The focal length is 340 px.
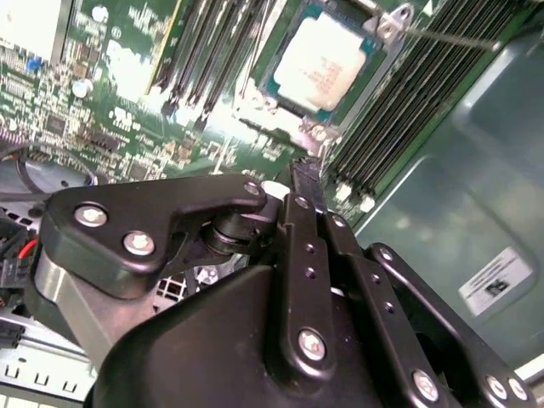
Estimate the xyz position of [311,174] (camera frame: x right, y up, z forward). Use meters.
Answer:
(0.019, 0.013, 0.155)

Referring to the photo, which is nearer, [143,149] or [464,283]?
[464,283]

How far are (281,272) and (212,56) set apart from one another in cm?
15.6

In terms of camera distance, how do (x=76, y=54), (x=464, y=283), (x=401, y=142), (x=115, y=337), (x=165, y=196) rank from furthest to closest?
(x=401, y=142) → (x=76, y=54) → (x=464, y=283) → (x=165, y=196) → (x=115, y=337)

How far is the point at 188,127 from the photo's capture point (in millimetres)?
221

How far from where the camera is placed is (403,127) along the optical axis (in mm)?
220

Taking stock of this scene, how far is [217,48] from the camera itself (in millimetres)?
193

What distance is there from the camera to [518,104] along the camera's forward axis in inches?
6.96

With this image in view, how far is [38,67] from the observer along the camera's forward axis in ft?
0.649

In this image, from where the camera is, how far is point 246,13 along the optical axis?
0.184 meters

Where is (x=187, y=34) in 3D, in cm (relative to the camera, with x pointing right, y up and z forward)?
(-4.7, 9.5, 18.8)

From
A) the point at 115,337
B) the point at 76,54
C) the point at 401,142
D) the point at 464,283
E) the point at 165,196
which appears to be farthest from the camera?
the point at 401,142

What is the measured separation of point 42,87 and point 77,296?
0.194m

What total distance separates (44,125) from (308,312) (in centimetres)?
22.8

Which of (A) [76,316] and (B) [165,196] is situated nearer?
(A) [76,316]

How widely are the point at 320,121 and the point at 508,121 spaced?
0.337ft

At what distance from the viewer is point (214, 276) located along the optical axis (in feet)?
0.993

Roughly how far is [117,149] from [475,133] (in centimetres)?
22.6

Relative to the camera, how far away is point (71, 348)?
0.709ft

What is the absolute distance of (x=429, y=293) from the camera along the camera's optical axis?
108 mm

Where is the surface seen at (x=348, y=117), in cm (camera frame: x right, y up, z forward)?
(5.0, 5.4, 21.7)

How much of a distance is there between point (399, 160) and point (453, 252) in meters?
0.083

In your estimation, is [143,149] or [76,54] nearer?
[76,54]
